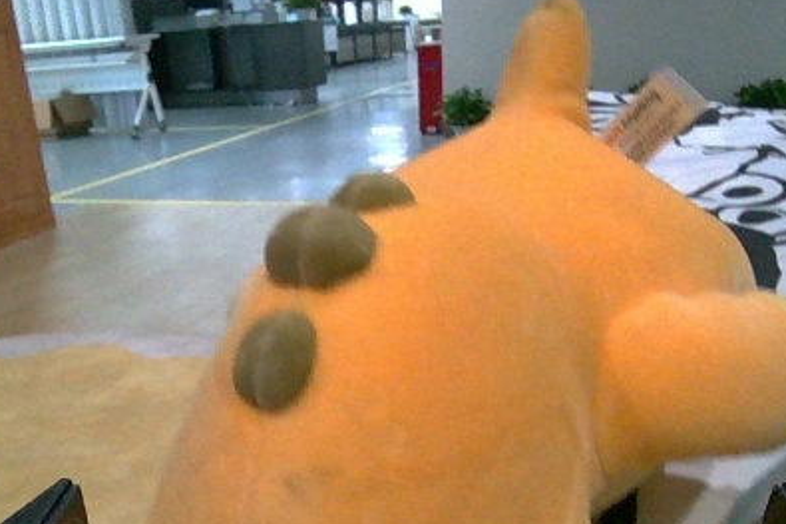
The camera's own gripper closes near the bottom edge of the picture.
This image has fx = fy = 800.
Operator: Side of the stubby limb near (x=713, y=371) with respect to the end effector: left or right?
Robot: right
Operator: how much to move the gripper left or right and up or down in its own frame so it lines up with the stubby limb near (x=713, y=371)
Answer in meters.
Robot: 0.075 m to the right, then 0.029 m down
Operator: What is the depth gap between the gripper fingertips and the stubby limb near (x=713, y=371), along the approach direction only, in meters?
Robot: 0.079 m
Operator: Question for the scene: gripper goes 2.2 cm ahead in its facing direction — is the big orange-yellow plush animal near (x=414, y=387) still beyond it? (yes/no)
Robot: yes
